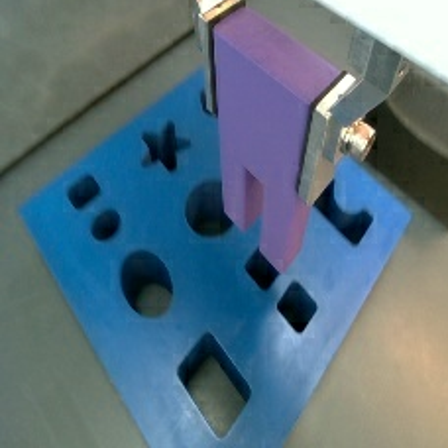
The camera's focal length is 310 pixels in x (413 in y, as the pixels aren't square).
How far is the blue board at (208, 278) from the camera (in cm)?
22.3
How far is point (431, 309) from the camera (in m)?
0.273
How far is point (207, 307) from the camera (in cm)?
21.2
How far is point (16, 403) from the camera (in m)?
0.223
